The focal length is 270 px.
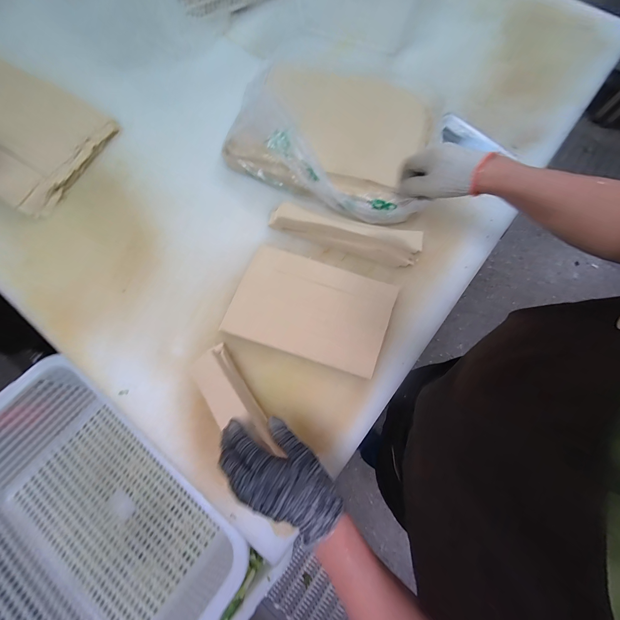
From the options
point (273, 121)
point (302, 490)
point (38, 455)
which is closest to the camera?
point (302, 490)

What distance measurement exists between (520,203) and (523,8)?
3.517ft

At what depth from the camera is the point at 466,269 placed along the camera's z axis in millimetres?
550

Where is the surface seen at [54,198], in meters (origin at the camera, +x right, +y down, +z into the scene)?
(-0.531, -0.233, 0.565)

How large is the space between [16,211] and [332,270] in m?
0.645

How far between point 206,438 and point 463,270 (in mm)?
568

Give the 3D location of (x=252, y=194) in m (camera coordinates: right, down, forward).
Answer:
(-0.127, -0.255, 0.599)

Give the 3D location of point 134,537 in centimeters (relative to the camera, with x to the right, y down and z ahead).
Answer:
(-39.4, 51.1, 61.0)

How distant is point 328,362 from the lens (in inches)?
18.22

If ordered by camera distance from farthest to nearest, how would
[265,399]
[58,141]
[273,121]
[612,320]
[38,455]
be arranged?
[38,455] > [58,141] > [273,121] > [265,399] > [612,320]

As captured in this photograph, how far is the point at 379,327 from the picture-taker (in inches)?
19.16

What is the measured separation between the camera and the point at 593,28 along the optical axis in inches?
32.33

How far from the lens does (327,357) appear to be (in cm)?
46.4

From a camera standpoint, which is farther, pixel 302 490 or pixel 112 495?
pixel 112 495

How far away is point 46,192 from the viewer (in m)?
0.560

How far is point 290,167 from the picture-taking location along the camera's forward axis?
0.541m

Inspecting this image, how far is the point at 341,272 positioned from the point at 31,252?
0.606 meters

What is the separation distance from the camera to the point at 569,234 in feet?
1.136

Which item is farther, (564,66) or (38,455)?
(564,66)

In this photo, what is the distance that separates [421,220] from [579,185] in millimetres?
281

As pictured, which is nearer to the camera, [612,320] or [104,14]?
[612,320]

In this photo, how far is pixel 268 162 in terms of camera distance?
563 mm

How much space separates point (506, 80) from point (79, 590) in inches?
65.08
